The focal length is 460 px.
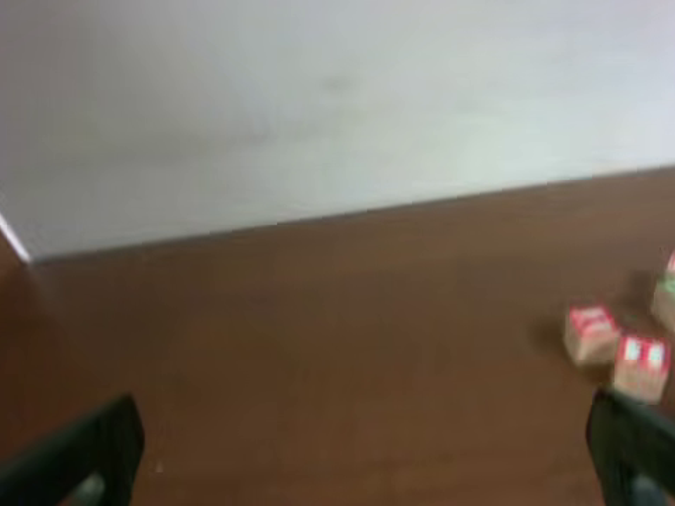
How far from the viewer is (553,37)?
0.511m

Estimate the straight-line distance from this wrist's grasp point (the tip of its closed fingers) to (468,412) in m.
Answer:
0.259

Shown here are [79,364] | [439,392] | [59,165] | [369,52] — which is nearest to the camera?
[439,392]

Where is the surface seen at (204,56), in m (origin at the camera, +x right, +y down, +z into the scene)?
(-0.158, -0.235, 0.557)

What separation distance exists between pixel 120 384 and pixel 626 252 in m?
0.502

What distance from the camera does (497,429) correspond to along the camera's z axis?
30.7 cm

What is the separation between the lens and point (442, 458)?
0.299m

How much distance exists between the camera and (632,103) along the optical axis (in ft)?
1.780

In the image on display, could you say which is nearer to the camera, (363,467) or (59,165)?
(363,467)

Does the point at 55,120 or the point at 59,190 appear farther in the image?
the point at 59,190

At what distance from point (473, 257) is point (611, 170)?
0.278 m

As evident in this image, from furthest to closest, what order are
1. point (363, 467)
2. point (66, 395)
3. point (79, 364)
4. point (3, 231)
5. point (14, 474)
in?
1. point (3, 231)
2. point (79, 364)
3. point (66, 395)
4. point (363, 467)
5. point (14, 474)

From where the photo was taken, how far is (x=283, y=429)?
34.9 cm

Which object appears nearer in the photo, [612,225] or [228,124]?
[612,225]

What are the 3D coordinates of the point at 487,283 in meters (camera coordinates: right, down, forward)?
(0.148, 0.030, 0.441)

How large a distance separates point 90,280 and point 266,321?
295 millimetres

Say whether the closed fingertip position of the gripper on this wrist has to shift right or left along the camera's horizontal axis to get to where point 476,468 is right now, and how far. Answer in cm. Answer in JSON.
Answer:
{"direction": "right", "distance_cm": 8.4}

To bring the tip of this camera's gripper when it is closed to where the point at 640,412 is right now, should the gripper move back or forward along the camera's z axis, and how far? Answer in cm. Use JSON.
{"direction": "back", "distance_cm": 1.8}

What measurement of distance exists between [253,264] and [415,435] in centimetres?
31.1

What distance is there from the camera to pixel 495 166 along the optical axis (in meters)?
0.602

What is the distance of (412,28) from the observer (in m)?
0.520

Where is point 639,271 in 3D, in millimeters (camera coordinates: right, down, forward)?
(282, 18, 405)

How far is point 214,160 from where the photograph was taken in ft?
2.062

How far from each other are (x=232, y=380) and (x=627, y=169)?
0.564m

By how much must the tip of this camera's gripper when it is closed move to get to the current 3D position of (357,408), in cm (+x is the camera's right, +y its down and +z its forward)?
(1.0, 8.5, 25.5)

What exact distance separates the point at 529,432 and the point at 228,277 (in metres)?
0.371

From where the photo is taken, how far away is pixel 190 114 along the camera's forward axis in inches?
23.47
